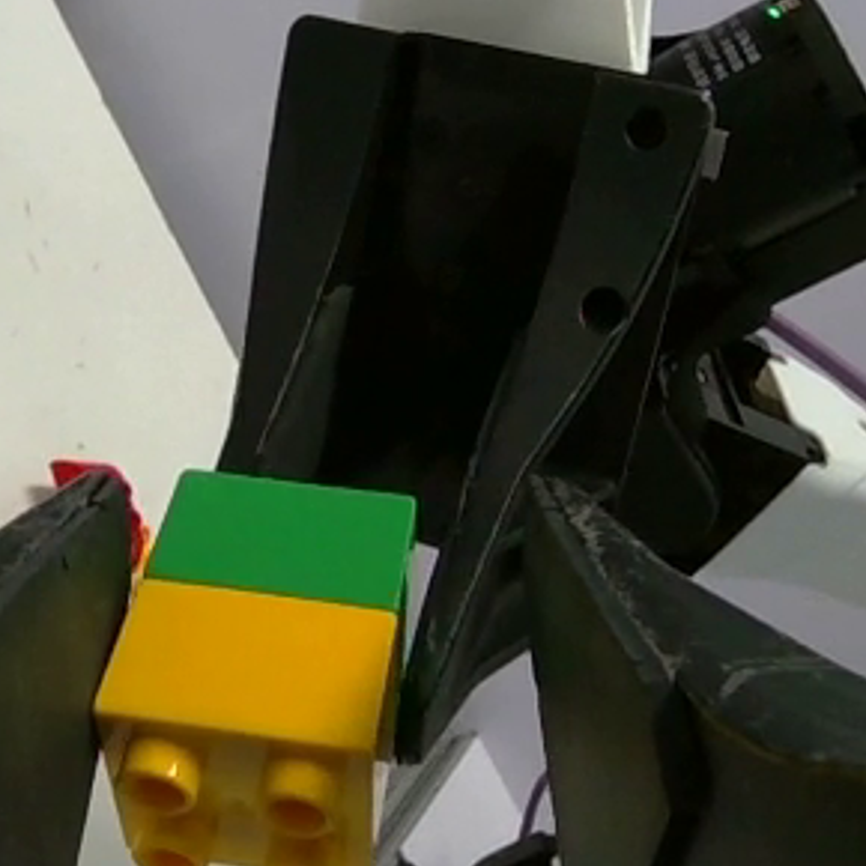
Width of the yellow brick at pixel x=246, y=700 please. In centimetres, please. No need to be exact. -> 3 cm or so.
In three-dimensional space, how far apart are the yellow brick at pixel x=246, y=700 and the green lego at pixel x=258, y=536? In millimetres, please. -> Approximately 23 mm.
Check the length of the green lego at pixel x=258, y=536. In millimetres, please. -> Around 30 mm, longest side.
